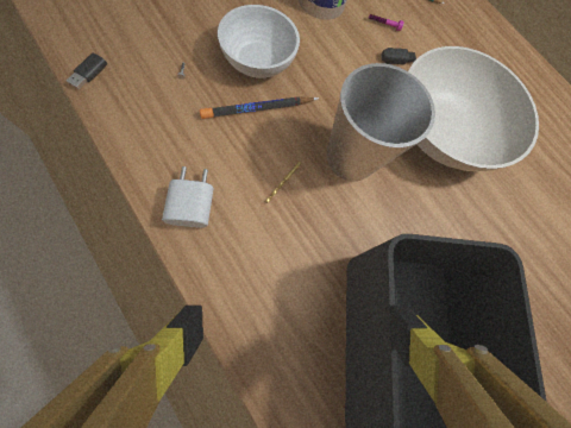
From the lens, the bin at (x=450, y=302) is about 0.267 m away.
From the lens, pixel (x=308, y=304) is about 0.260 m away.
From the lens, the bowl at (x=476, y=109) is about 0.338 m away.
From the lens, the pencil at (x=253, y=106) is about 0.303 m away.
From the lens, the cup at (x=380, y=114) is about 0.279 m away.
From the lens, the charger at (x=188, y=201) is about 0.253 m away.
